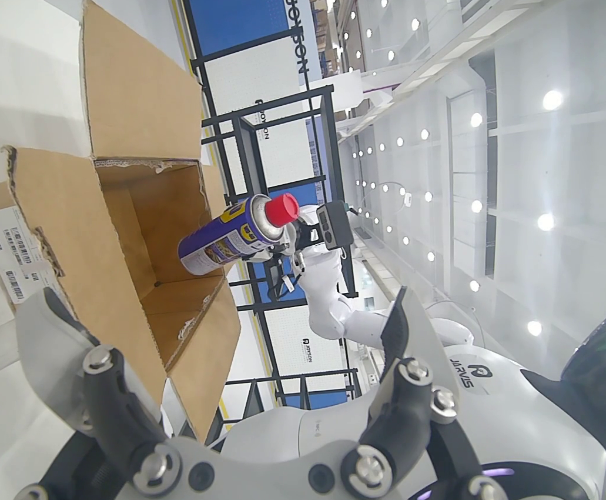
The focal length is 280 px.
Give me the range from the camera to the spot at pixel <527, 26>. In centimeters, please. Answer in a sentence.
The spot at pixel <527, 26> lies at roughly 400.0cm from the camera.

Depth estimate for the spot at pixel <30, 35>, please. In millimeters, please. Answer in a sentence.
In this image, the depth of the spot at pixel <30, 35> is roughly 339mm.

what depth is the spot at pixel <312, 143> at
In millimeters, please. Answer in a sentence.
Relative to the camera, the spot at pixel <312, 143> sits at a depth of 3203mm.

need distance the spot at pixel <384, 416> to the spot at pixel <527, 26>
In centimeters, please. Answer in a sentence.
The distance from the spot at pixel <384, 416> to the spot at pixel <527, 26> is 574.3cm.

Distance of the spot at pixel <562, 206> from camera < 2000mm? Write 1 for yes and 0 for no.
0

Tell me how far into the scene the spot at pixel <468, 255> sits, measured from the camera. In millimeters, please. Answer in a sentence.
The spot at pixel <468, 255> has a depth from the camera of 5188mm.

